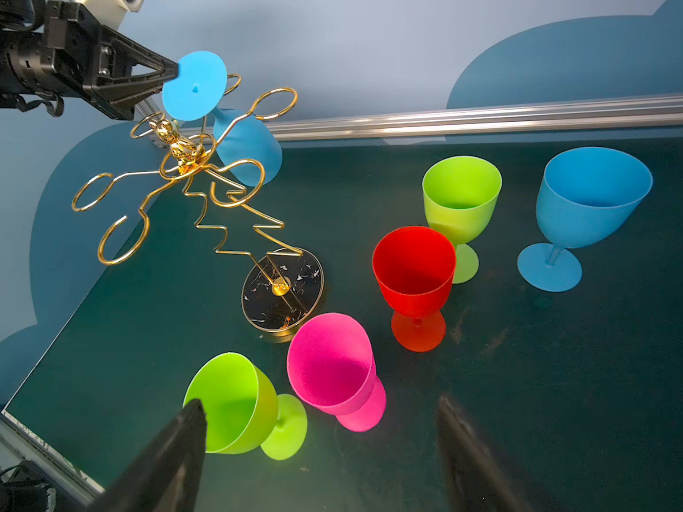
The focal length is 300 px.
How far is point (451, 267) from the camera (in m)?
0.315
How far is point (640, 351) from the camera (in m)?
0.344
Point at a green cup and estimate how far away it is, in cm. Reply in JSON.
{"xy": [463, 182], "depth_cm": 38.9}
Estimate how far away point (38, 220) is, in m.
0.670
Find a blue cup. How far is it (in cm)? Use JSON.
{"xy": [598, 182], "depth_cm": 33.8}
